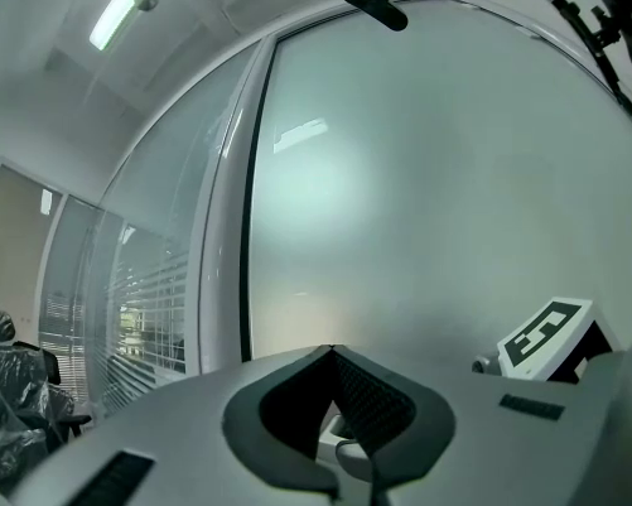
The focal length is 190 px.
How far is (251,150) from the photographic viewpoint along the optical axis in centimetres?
31.0

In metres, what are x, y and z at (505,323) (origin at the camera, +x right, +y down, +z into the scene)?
(0.188, 0.072, 0.132)

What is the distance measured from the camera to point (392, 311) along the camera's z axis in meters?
0.181

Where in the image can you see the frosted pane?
[432, 186]

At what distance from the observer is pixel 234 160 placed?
27.6cm

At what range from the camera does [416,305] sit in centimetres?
17.3

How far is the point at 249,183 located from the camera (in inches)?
11.39

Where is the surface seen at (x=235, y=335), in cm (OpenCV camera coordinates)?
(-9.5, 9.5, 20.5)

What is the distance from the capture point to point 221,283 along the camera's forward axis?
0.697 feet

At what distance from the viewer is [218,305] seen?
0.203 meters

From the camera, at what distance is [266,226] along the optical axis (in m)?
0.268
